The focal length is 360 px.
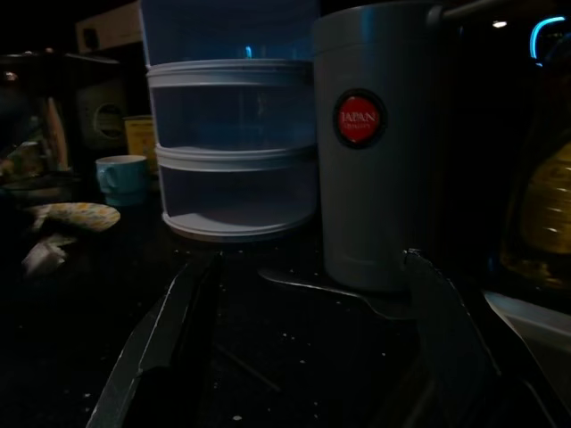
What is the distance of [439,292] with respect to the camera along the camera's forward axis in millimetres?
87

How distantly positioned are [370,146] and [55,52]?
59.6 cm

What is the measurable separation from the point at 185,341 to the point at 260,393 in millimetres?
177

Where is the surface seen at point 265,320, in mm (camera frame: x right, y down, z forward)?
(-16, 94, 294)

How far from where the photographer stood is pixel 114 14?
819 millimetres

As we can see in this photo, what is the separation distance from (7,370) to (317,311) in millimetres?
226

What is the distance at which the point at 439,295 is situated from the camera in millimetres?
87

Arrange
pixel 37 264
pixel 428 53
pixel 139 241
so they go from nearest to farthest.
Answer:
pixel 428 53
pixel 37 264
pixel 139 241

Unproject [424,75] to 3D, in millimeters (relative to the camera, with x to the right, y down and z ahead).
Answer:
(105, -98, 268)

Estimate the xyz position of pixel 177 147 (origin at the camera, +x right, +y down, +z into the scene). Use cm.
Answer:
(-14.1, -7.8, 47.2)

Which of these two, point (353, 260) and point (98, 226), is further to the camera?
point (98, 226)

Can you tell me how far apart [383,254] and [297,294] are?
3.41 inches

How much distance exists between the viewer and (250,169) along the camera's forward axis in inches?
16.43

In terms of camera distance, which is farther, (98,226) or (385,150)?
(98,226)

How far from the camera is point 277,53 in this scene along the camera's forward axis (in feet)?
1.754

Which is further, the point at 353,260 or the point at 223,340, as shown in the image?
the point at 353,260

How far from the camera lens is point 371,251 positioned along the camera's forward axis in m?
0.313

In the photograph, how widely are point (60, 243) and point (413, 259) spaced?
459 mm

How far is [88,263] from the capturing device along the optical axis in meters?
0.395

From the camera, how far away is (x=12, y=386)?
22.8cm

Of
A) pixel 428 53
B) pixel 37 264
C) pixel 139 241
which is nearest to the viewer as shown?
pixel 428 53

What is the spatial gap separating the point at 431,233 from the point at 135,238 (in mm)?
360

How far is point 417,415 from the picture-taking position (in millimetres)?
212
